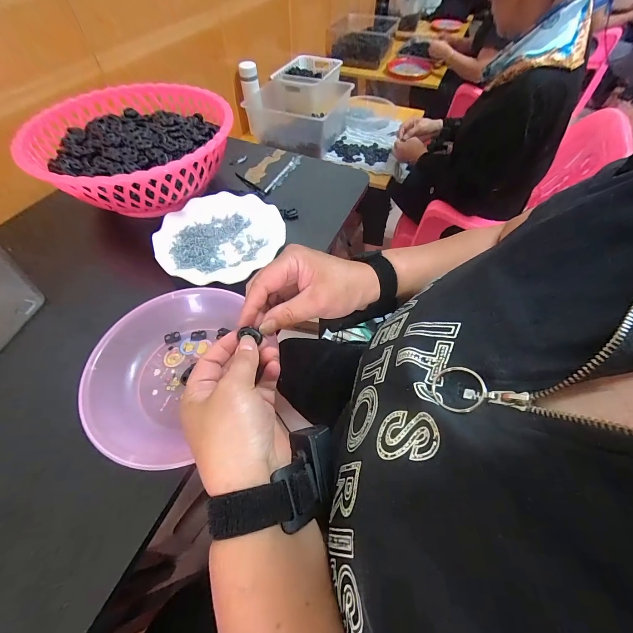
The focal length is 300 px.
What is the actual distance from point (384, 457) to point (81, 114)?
0.68 metres

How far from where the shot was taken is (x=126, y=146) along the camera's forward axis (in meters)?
0.41

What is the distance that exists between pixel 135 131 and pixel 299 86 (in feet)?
2.82

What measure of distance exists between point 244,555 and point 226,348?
14.8 centimetres

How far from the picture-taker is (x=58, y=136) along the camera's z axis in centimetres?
46.4

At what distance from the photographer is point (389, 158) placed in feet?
3.29

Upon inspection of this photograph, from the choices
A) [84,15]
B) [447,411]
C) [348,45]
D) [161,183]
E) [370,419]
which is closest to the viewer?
[447,411]

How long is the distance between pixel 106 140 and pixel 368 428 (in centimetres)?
54.2

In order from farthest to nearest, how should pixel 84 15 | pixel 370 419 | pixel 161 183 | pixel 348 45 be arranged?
pixel 348 45
pixel 84 15
pixel 161 183
pixel 370 419

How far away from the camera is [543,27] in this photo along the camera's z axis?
59.6 centimetres

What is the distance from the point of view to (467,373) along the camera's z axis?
178 millimetres

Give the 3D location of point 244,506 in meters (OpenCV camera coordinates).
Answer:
(-0.041, 0.109, 0.170)

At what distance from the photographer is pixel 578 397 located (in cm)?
14.4

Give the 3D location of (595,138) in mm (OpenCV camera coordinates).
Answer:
(795, -508, 844)

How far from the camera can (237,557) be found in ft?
0.52

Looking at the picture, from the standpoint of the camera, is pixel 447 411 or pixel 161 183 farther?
pixel 161 183

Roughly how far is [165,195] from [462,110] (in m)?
1.53

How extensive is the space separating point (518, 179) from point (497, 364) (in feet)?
2.89

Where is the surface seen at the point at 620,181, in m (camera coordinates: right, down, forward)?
(0.198, -0.088, 0.192)

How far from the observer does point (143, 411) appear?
1.021ft

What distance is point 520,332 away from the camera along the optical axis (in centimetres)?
17.3

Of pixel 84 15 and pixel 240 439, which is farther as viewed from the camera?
pixel 84 15

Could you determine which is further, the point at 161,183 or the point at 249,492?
the point at 161,183
